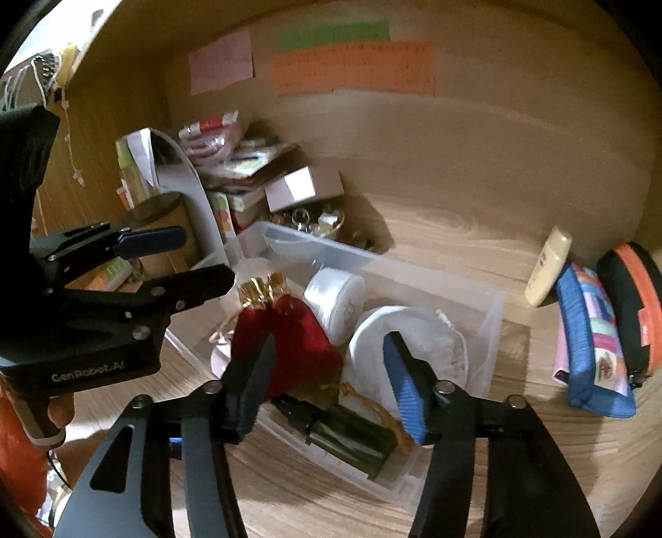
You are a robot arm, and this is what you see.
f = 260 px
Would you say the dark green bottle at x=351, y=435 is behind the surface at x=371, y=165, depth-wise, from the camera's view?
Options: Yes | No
No
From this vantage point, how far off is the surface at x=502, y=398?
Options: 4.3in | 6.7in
6.7in
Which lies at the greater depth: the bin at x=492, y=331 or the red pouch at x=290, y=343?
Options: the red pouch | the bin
the red pouch
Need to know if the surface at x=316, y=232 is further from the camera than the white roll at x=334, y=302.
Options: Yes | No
Yes
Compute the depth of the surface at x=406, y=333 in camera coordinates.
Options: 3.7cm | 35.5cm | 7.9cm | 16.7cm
16.7cm
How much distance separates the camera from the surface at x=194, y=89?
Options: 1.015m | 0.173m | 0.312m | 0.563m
0.312m
